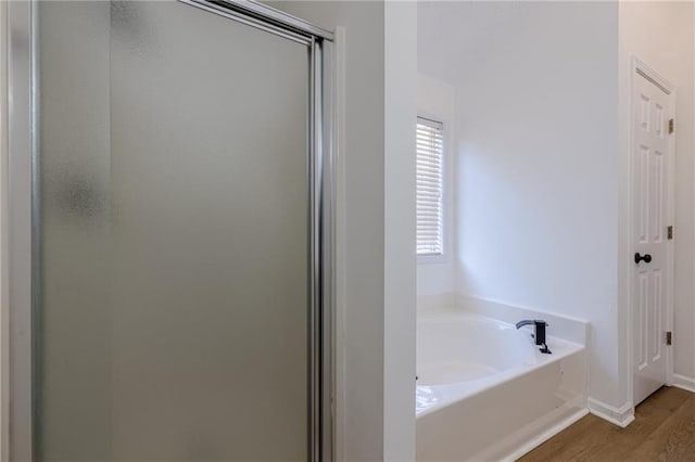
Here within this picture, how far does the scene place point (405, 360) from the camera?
3.45 feet

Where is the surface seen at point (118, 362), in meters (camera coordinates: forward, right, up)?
(0.84, -0.57, -0.33)

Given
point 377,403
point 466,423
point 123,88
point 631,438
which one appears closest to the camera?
point 123,88

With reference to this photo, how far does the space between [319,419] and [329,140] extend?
94cm

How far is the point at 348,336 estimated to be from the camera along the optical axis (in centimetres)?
115

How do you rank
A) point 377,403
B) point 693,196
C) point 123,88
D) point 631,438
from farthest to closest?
point 693,196, point 631,438, point 377,403, point 123,88

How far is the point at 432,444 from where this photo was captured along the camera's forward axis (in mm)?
1373

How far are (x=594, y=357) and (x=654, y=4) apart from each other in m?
2.21

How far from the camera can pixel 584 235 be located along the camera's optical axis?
2.05 m

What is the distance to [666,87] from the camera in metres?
2.24

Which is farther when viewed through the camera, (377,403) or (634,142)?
(634,142)

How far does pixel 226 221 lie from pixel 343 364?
0.62 metres

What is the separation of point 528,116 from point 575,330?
142 cm

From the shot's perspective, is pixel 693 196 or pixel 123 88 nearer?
pixel 123 88

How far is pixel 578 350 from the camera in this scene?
1999 mm

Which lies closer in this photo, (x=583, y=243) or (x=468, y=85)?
(x=583, y=243)

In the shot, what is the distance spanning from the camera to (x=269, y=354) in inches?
42.1

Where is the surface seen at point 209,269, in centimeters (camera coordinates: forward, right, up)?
(96, -39, -11)

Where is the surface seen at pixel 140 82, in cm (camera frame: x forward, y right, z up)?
(86, -52, 37)

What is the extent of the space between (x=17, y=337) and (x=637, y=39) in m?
3.05

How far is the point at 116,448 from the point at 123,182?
67cm

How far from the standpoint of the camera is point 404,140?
1.02 meters

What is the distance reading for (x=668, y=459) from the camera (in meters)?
1.63
